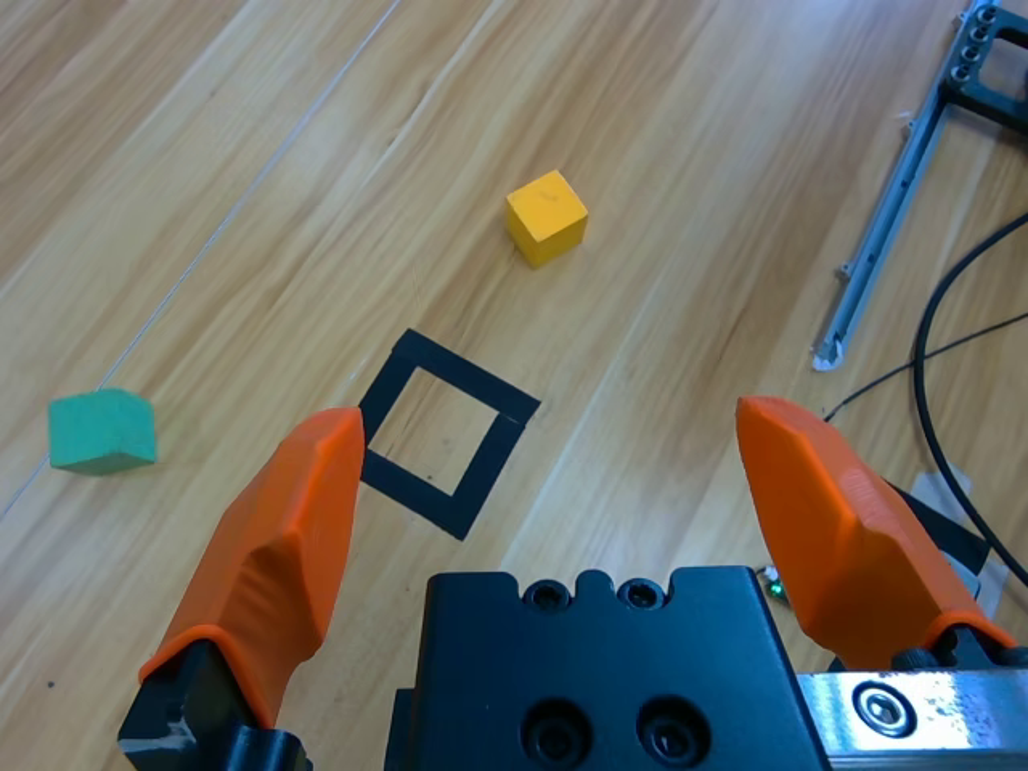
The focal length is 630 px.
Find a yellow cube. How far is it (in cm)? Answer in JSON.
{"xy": [548, 216], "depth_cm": 40.6}
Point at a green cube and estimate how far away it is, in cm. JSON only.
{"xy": [101, 429], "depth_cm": 36.2}
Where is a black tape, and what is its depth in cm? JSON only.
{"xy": [452, 513], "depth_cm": 39.4}
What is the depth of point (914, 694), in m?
0.070
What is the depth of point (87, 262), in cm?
43.3
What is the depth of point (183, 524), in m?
0.390
